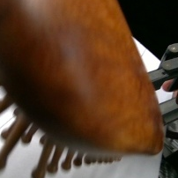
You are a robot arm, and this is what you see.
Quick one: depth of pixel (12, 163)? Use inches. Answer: 7.1 in
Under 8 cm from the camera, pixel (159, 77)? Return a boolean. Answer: False
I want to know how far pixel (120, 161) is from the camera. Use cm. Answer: 26.3 cm
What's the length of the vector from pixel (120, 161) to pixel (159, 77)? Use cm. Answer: 14.7 cm
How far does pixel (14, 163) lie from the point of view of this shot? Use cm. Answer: 18.3 cm
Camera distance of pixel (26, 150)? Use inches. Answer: 7.7 in
